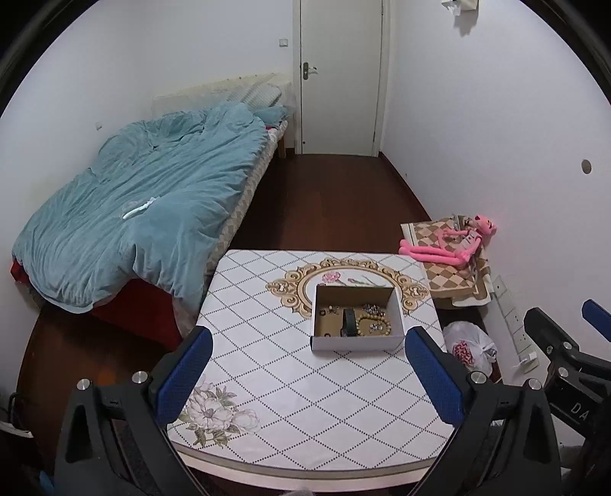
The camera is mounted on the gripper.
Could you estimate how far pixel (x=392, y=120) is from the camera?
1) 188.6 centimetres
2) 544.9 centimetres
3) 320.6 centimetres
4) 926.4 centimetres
1)
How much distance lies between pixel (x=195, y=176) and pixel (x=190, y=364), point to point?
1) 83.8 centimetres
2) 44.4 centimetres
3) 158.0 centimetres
1)
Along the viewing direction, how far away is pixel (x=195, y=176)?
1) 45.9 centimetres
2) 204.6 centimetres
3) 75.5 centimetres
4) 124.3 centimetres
3)
